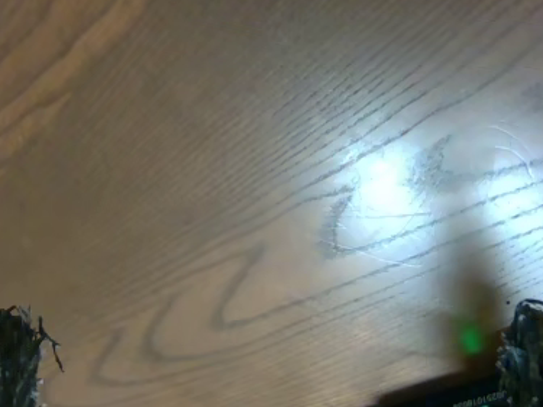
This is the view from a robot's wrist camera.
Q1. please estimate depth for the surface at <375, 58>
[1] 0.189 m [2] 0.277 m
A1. 2

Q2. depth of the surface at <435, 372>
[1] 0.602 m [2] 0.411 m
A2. 2

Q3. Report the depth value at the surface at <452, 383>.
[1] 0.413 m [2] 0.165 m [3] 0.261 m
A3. 1

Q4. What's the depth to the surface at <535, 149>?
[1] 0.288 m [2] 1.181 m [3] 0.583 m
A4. 1

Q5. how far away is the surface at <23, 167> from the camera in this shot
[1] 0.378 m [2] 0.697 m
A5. 1

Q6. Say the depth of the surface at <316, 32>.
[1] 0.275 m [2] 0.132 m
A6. 1

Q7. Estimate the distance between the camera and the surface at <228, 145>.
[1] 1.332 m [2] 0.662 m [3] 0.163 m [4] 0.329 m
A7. 4

